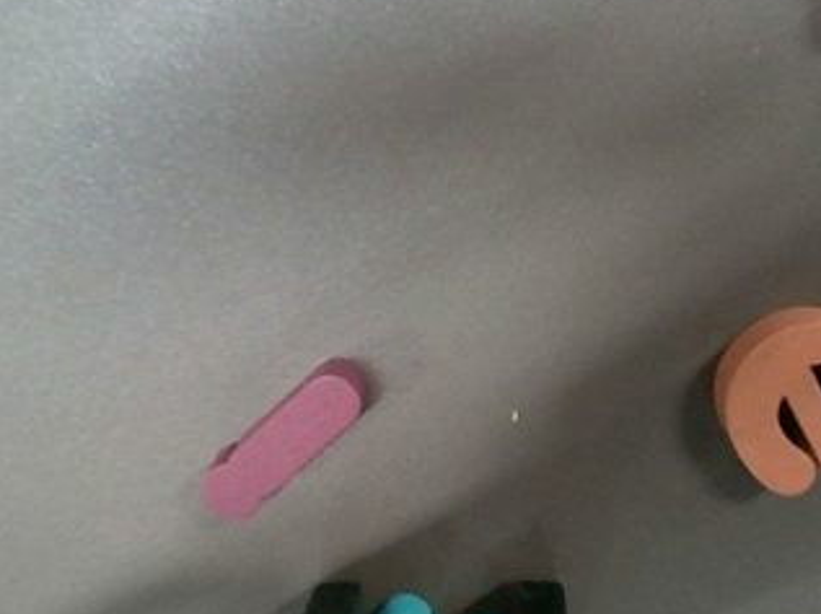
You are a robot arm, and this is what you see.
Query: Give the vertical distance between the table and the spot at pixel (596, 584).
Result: Its height is 0.0 cm.
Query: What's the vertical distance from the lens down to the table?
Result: It's 14.0 cm up.
